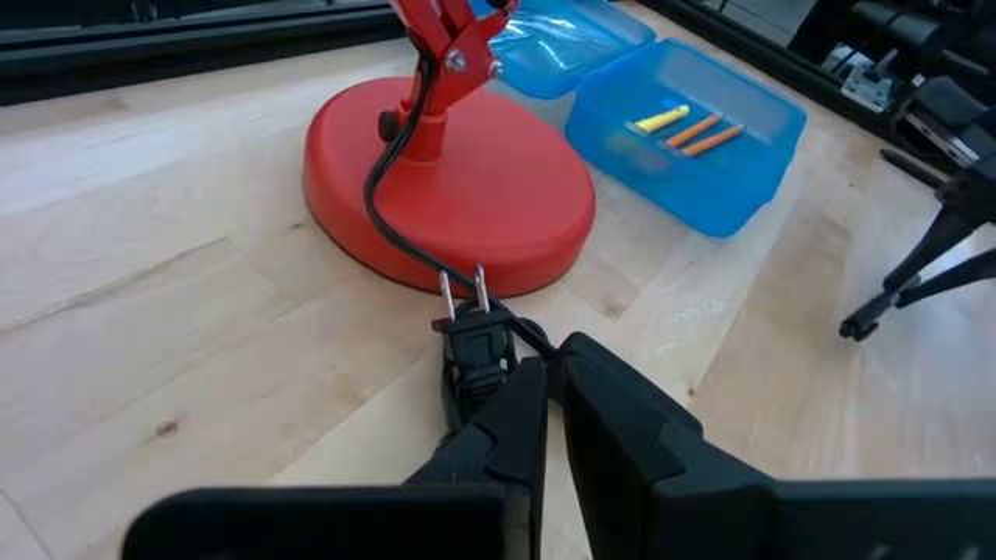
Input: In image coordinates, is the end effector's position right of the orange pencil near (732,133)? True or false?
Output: False.
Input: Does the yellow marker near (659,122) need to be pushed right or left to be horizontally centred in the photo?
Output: Left.
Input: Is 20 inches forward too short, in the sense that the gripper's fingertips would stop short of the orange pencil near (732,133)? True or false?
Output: False.
